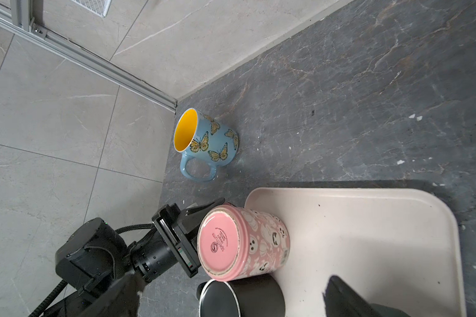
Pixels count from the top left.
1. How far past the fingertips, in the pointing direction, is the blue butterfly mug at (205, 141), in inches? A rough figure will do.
Around 12 inches to go.
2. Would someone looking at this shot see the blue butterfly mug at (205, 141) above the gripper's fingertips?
Yes.
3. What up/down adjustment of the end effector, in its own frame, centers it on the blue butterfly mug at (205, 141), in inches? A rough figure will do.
It's 2 inches down.
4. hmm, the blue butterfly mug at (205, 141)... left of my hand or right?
Hmm, left.
